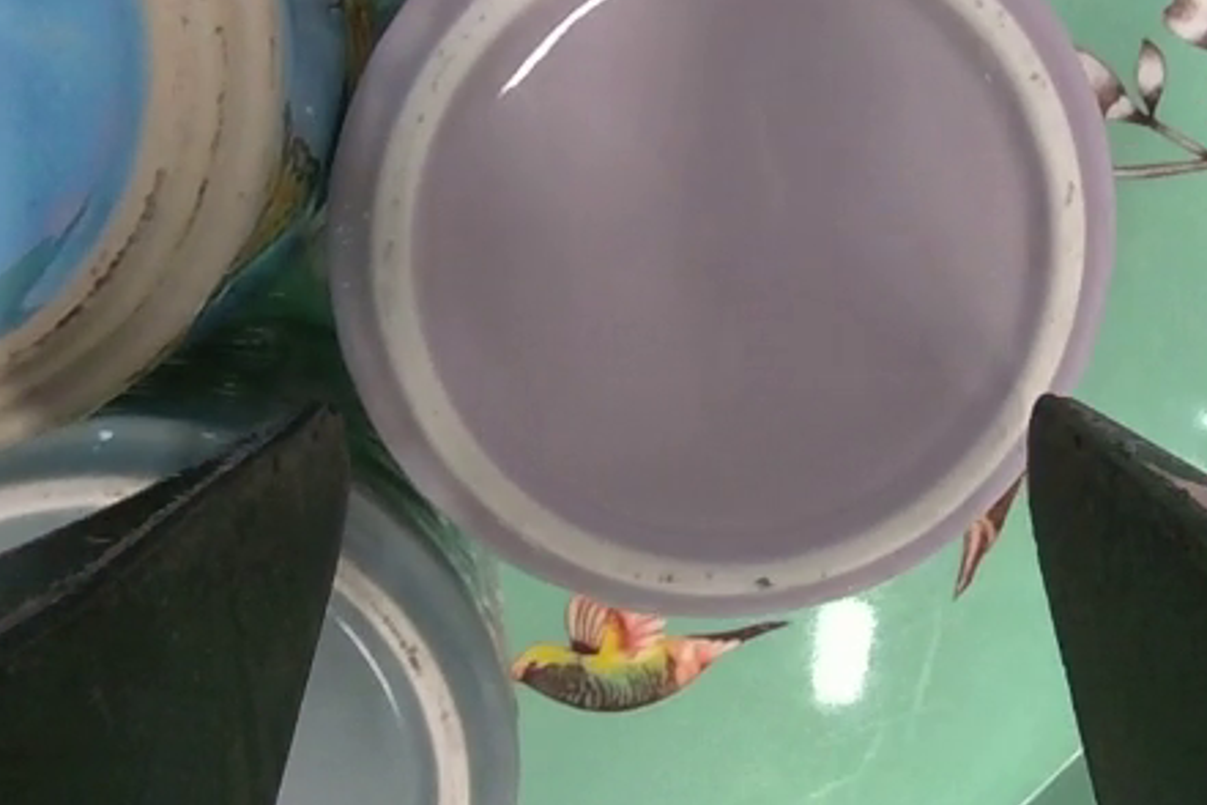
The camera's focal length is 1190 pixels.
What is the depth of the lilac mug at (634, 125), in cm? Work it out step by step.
Physical size ~ 9.6 cm
Endpoints: (371, 60), (1110, 244)
Size in pixels = sqrt((1110 - 371)**2 + (244 - 60)**2) = 762 px
Distance from the camera = focal length * physical size / size in pixels = 1190 * 9.6 / 762 = 15.0 cm
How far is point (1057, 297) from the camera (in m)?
0.15
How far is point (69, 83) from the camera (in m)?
0.11
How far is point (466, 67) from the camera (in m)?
0.14
